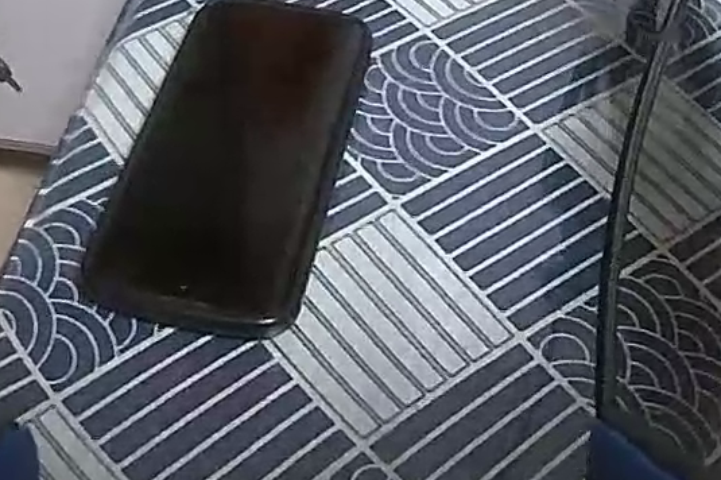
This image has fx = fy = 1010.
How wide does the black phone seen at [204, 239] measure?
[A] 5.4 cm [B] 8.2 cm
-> [B]
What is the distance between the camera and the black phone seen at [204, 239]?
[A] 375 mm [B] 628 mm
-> [A]
